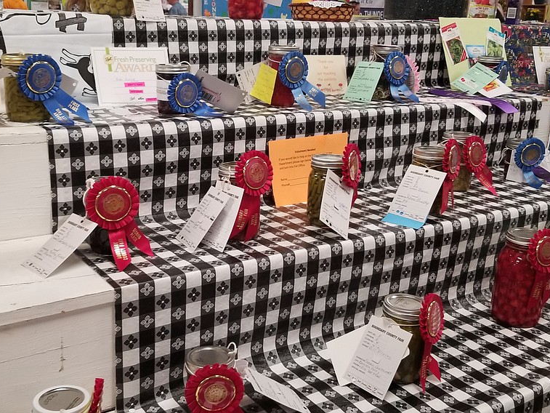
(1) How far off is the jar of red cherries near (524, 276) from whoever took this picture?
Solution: ~1.55 m
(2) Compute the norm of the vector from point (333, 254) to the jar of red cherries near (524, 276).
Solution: ~0.35 m
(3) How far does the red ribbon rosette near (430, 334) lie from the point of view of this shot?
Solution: ~1.32 m
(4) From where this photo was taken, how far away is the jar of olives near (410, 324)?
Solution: ~1.33 m
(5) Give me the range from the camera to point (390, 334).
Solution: ~1.32 m
